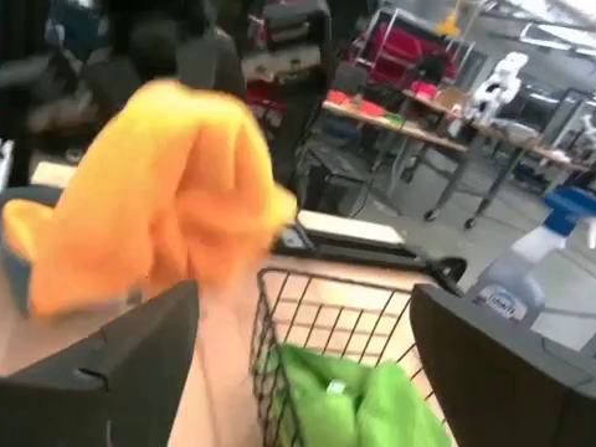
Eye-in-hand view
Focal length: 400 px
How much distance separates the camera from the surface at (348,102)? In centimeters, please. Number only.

305.0

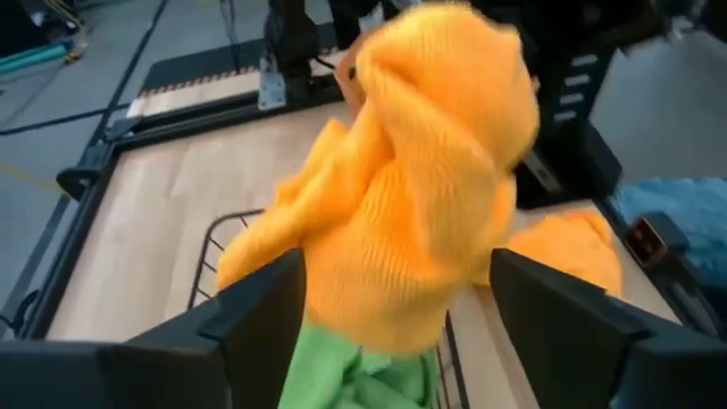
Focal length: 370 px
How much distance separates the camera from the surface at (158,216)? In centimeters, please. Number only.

59.5

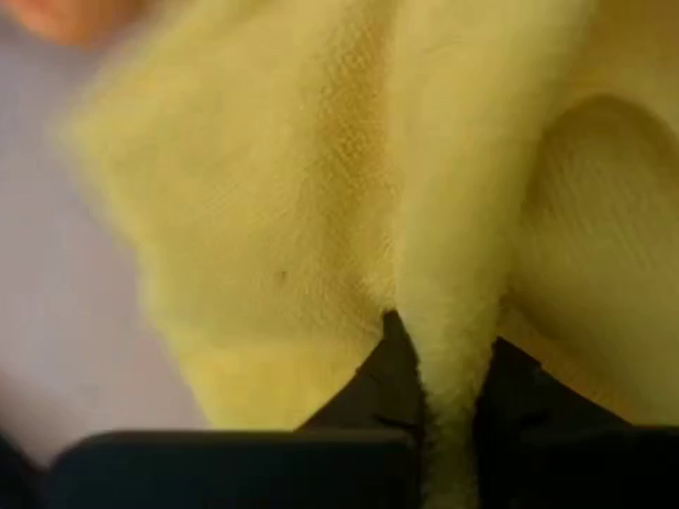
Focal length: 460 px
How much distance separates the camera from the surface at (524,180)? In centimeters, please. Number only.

10.0

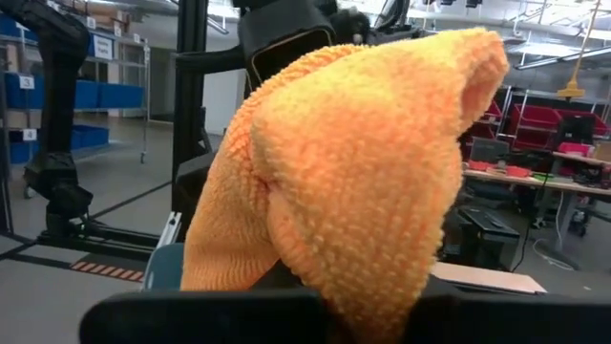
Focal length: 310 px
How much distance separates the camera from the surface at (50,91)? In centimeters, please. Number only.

45.7

